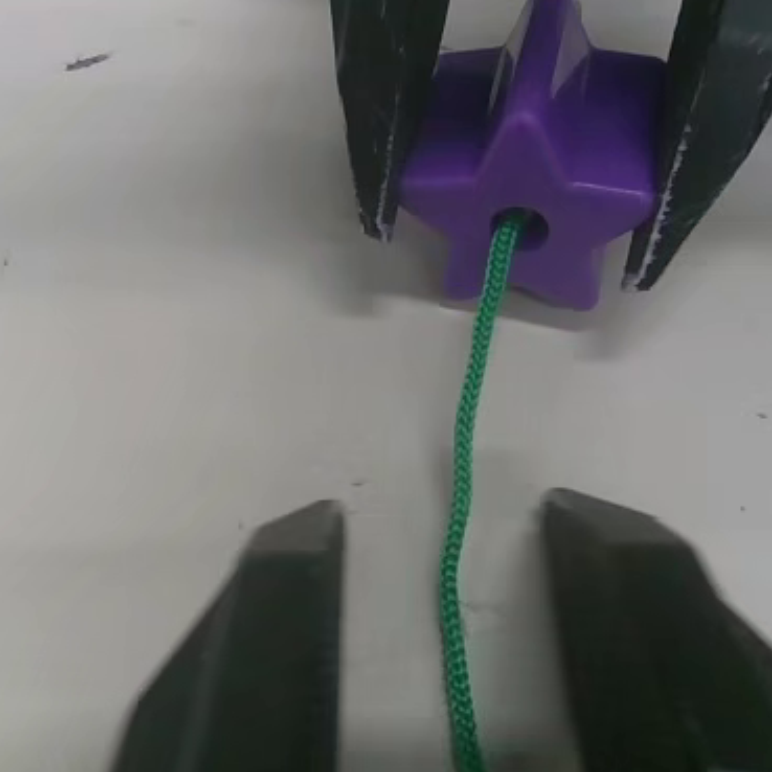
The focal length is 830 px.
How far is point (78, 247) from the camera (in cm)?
12.4
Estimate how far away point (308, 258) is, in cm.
12.3
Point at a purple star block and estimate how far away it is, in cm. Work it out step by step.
Location: (536, 124)
Edge pixels: (421, 133), (654, 153)
Apparent span = √((654 − 421)² + (153 − 133)²) = 234 px
Real span ≈ 2.8 cm
Distance from the camera = focal length × real span ÷ apparent span = 830 × 2.8 ÷ 234 = 9.9 cm
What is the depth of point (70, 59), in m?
0.145
